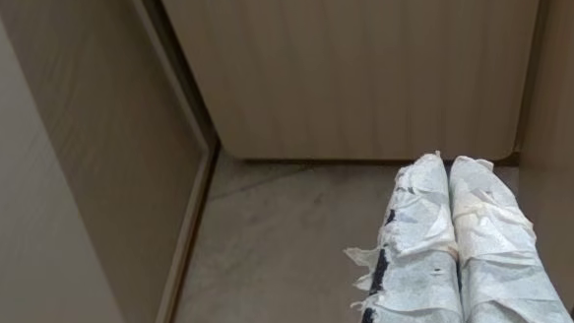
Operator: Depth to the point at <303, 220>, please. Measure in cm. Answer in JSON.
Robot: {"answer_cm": 95.4}
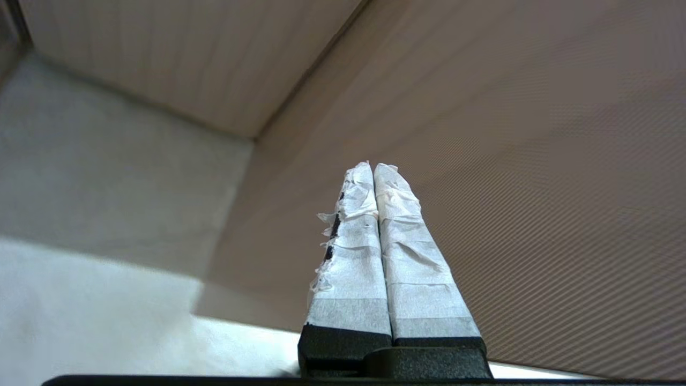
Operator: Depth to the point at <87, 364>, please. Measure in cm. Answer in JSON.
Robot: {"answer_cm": 60.7}
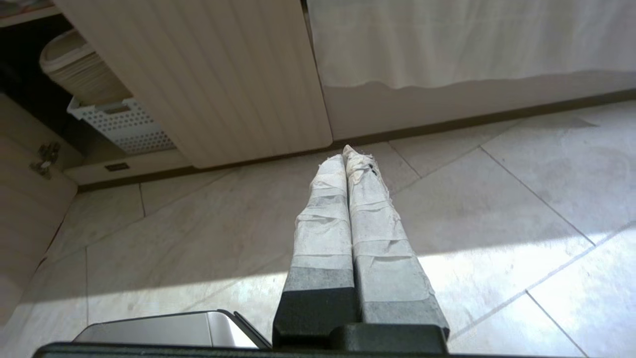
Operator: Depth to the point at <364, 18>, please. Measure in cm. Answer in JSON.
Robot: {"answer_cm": 61.2}
